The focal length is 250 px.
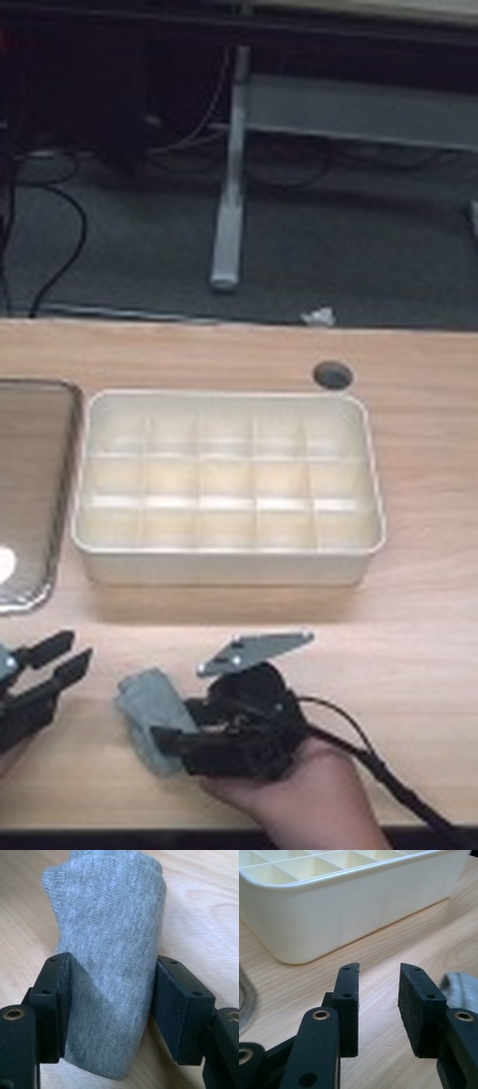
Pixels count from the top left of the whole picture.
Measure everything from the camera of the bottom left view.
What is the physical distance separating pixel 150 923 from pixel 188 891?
0.188 feet

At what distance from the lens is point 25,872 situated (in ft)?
0.543

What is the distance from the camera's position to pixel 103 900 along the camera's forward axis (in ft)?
0.274

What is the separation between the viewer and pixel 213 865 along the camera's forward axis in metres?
0.134

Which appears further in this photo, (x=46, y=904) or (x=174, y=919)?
(x=46, y=904)

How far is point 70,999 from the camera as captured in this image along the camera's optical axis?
0.274 feet

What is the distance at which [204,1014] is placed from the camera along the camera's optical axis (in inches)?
2.79

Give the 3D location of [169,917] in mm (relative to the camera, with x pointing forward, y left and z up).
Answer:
(129, -25, 26)

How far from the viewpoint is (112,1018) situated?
81mm

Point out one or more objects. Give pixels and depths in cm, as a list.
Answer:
- rolled grey sock [108, 944]: 8.3 cm

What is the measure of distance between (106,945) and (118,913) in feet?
0.037

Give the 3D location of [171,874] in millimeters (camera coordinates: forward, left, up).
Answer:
(138, -27, 51)

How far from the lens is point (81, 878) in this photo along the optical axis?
0.281 ft

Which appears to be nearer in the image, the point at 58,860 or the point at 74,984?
the point at 74,984

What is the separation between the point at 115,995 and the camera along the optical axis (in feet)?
0.268

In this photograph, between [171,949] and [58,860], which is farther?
[58,860]
